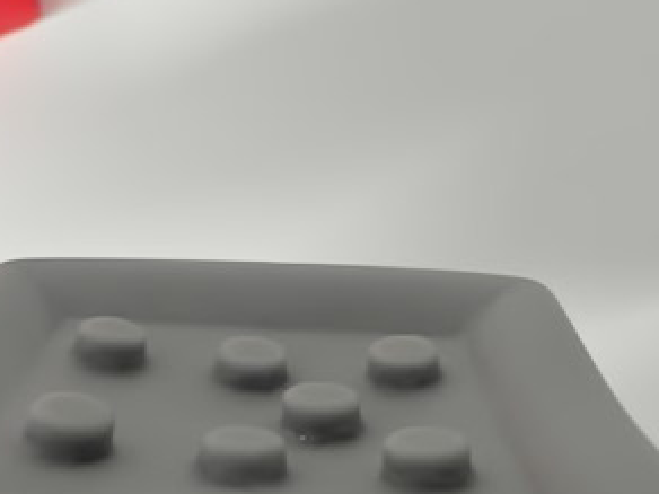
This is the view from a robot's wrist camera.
quick q: the spot at <438, 213> under 100 millimetres from the cam?
[1] No [2] Yes
[1]
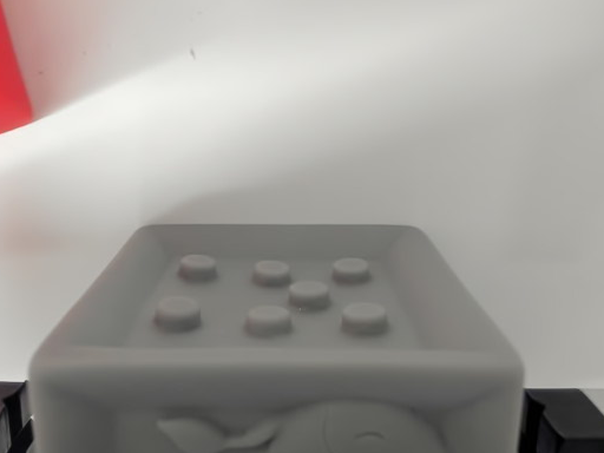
quick q: the spot at <413, 110> under 200 millimetres from the cam?
[1] No [2] Yes
[2]
